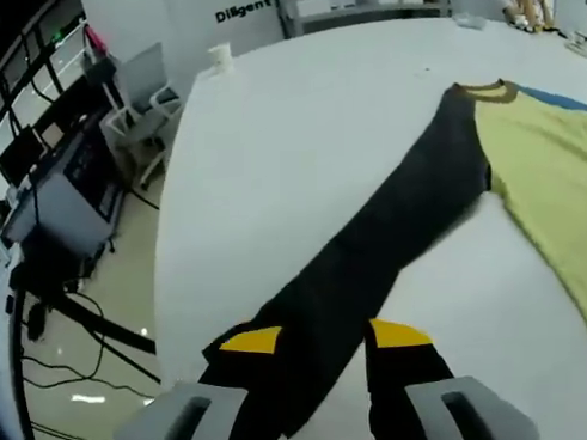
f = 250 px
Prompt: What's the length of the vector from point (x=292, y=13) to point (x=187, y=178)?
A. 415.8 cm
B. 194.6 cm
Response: B

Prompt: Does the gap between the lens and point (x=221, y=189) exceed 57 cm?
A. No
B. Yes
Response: A

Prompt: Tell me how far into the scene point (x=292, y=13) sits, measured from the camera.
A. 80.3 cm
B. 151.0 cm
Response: B

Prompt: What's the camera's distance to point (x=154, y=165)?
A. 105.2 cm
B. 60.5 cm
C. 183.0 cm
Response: C

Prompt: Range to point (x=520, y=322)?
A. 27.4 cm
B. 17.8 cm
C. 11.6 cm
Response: C

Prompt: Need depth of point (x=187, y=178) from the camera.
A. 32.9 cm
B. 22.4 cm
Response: A

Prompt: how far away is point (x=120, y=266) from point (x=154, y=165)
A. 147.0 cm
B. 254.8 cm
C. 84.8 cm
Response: C

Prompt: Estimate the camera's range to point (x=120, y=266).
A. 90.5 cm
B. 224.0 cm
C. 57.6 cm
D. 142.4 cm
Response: D

